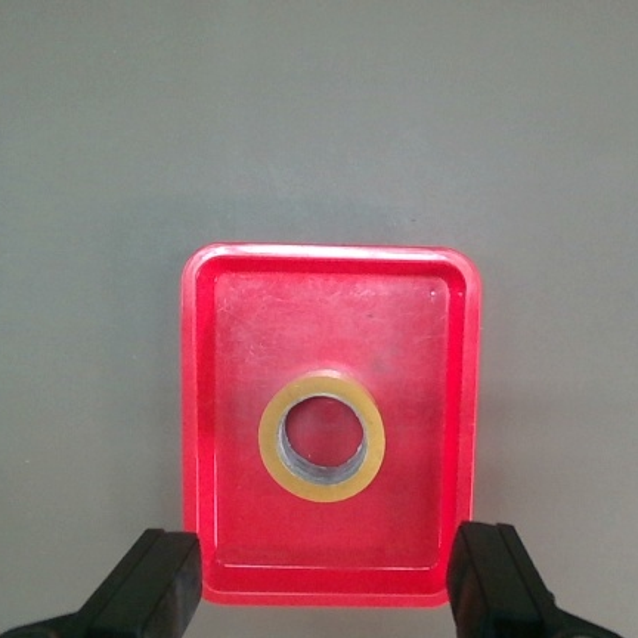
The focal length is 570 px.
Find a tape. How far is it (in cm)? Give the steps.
Pixel: (321, 483)
Endpoints: (321, 371), (321, 501)
Size in the image = 501 - 371 = 130 px
Physical size: about 11.4 cm
Distance from the camera = focal length * physical size / size in the image = 570 * 11.4 / 130 = 50.0 cm
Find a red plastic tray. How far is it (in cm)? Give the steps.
Pixel: (350, 331)
Endpoints: (330, 245), (330, 604)
Size in the image = 604 - 245 = 359 px
Physical size: about 33.1 cm
Distance from the camera = focal length * physical size / size in the image = 570 * 33.1 / 359 = 52.6 cm
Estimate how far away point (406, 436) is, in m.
0.546
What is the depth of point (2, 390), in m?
0.538
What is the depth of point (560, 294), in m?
0.534
